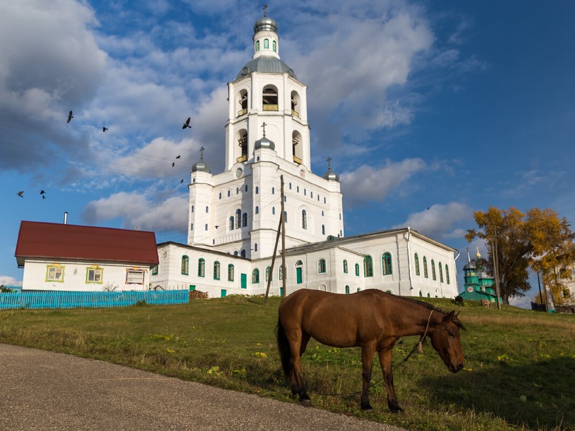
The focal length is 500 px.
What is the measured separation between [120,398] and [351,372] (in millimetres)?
5285

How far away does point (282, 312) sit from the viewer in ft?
27.6

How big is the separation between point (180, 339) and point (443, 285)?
4358 cm

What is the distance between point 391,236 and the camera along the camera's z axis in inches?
1926

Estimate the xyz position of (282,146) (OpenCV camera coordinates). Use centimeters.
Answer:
(-67, -863, 6232)

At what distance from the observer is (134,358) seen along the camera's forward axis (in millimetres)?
11236

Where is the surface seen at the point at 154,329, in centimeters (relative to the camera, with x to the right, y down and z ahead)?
(-515, 443, 1933)

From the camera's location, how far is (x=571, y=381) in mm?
11604

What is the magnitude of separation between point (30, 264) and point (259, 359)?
3030 cm

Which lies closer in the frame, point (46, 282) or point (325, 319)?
point (325, 319)

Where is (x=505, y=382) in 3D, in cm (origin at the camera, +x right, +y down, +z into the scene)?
(497, 382, 1127)

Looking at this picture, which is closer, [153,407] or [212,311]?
[153,407]

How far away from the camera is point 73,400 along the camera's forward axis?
705 cm

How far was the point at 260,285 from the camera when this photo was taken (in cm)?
5316

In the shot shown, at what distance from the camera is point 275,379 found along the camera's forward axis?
9183 millimetres

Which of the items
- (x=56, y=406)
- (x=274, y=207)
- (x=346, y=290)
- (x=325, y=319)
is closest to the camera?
(x=56, y=406)

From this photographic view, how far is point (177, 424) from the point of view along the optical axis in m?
6.04

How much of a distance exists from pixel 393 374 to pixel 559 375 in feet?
14.3

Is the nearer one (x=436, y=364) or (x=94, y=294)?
(x=436, y=364)

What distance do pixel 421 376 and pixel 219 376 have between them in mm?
4739

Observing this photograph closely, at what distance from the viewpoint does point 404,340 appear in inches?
650

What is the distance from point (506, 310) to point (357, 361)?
31.5m

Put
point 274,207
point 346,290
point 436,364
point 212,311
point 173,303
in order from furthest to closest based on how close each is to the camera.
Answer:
point 274,207, point 346,290, point 173,303, point 212,311, point 436,364
